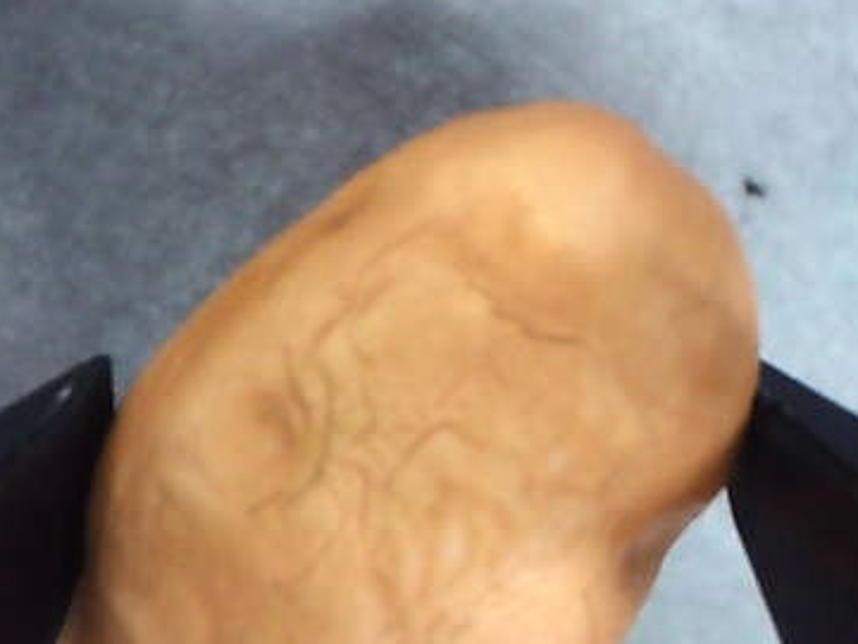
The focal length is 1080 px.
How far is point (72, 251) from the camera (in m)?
0.16
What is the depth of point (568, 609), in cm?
9.6
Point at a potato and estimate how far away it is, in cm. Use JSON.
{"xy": [403, 475], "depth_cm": 9.4}
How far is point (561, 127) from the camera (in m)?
0.10
